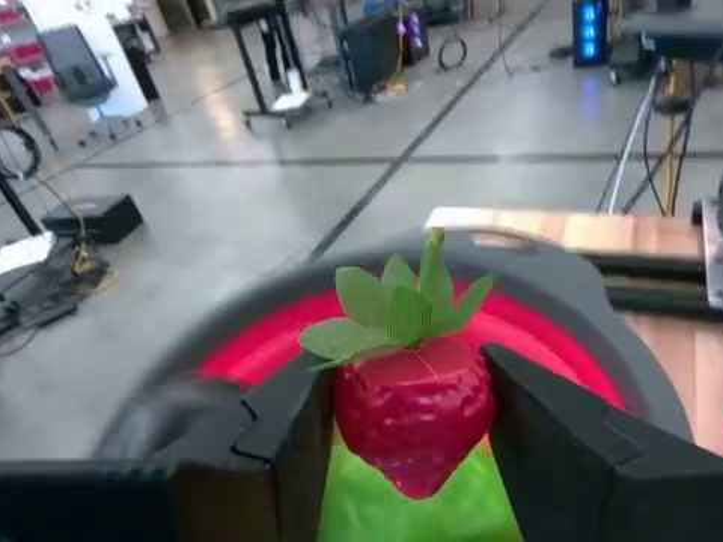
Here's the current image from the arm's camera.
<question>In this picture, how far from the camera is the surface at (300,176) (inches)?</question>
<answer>123.4 in</answer>
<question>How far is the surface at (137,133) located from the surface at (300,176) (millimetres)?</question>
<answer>2623 mm</answer>
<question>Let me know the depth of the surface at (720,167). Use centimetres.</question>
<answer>222.4 cm</answer>
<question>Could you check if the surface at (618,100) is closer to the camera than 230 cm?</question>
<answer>no</answer>
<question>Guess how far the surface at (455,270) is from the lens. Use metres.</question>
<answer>0.226 m</answer>
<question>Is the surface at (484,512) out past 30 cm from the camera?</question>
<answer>no</answer>
